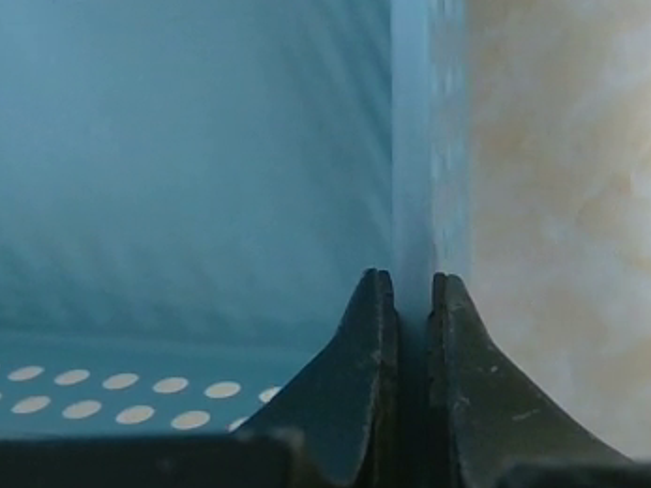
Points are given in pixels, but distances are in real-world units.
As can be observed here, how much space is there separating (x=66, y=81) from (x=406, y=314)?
0.152 meters

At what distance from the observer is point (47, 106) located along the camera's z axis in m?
0.239

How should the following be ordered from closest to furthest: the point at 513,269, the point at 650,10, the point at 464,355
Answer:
the point at 464,355 < the point at 650,10 < the point at 513,269

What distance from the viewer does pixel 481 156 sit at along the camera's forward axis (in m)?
0.232

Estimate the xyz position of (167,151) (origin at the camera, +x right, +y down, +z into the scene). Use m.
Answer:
(-0.043, -0.026, 0.229)

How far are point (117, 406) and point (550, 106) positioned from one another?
0.140 m

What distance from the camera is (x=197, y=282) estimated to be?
0.235 metres

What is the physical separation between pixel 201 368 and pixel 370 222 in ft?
0.201

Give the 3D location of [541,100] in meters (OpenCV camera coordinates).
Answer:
(0.060, -0.040, 0.220)

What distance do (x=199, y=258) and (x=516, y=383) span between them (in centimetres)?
15.3

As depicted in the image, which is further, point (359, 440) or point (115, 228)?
point (115, 228)

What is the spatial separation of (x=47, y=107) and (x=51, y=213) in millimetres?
31

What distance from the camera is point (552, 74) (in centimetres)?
21.6

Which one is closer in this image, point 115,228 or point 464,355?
point 464,355

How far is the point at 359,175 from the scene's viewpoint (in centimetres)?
21.4

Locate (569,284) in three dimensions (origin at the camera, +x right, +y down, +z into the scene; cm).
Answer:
(7.3, 1.2, 23.8)

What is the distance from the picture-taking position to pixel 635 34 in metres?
0.205

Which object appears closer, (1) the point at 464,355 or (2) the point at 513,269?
(1) the point at 464,355

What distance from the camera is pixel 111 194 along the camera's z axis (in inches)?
9.38

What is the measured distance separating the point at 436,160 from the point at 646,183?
110mm

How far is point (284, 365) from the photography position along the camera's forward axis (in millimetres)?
225

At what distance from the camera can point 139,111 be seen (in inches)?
9.05

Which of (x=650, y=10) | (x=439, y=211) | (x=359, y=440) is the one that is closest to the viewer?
(x=359, y=440)
